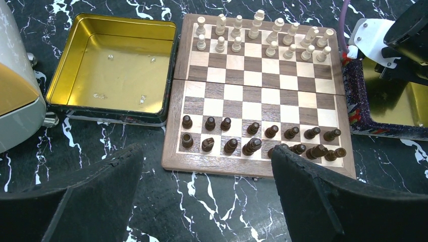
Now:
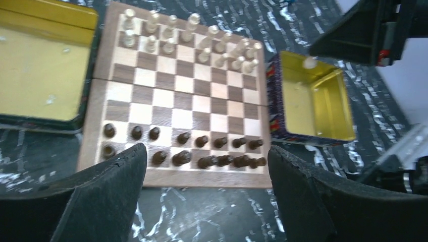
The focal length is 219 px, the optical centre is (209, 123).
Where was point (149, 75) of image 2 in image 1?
[220, 73]
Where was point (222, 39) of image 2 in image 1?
[289, 31]
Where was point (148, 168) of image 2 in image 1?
[220, 156]
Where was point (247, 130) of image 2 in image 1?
[321, 121]
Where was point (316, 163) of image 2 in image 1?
[419, 160]
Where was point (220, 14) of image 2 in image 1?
[286, 9]
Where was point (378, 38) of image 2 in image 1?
out of view
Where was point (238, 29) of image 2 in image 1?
[307, 20]
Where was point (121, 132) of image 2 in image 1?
[197, 124]
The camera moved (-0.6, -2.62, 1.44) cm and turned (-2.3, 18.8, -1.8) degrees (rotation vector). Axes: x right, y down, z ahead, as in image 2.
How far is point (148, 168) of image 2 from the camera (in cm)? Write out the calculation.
Match in image 1: (220, 156)
Lens distortion: small
Without the rotation = (220, 156) rotated by (2.3, -18.8, 1.8) degrees = (146, 147)
Disparity in y = 147 - 168 = -21 px
Pixels from centre = 147 - 123 = 24 px
Depth = (focal length × move down - pixels from centre × move ahead) / disparity = (219 × (-2.62) - 24 × 1.44) / (-21) = (-573.78 - 34.56) / (-21) = -608.34 / (-21) = 29.0 cm
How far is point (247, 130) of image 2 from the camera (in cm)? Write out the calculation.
Match in image 1: (321, 121)
Lens distortion: small
Without the rotation = (321, 121) rotated by (2.3, -18.8, 1.8) degrees = (241, 115)
Disparity in y = 115 - 130 = -15 px
Pixels from centre = 115 - 123 = -8 px
Depth = (focal length × move down - pixels from centre × move ahead) / disparity = (219 × (-2.62) - (-8) × 1.44) / (-15) = (-573.78 - (-11.52)) / (-15) = -562.26 / (-15) = 37.5 cm
